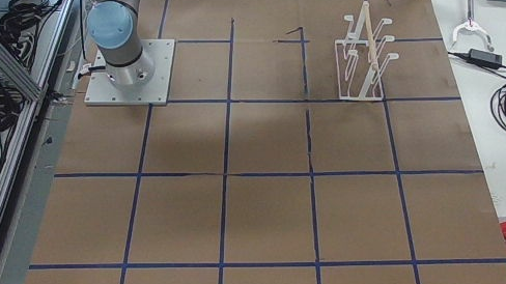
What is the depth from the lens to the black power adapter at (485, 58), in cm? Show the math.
Real size ~ 11.1 cm
Edge pixels: (469, 55), (501, 61)
Size in the image = sqrt((501 - 469)**2 + (61 - 55)**2) = 33 px
Focal length ~ 380 px
Depth = focal length * real size / size in the image = 380 * 11.1 / 33 = 127.8 cm
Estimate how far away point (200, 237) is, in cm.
98.0
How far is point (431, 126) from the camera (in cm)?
113.1
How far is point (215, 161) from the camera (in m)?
1.084
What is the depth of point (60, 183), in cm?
105.6
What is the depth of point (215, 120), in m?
1.149
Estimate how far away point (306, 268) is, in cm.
93.9
